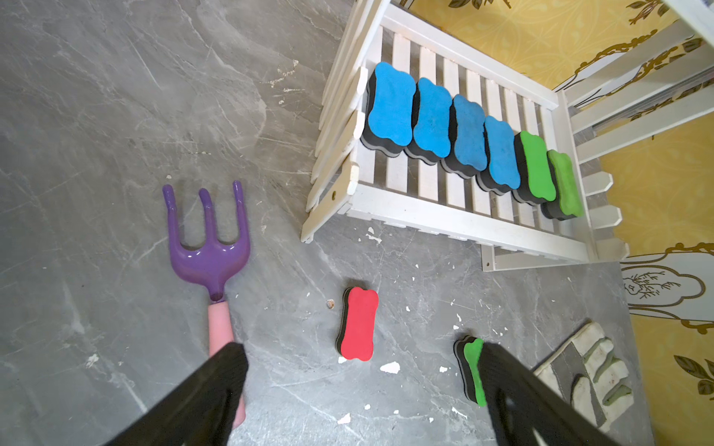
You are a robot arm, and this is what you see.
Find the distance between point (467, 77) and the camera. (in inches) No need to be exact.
Approximately 11 in

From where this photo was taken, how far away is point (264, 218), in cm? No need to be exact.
Approximately 29 cm

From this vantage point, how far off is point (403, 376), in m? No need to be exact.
Approximately 0.30 m

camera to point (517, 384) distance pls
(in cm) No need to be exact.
Approximately 7 cm

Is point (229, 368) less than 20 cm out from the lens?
Yes

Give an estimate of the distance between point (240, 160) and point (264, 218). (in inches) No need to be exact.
Approximately 3 in

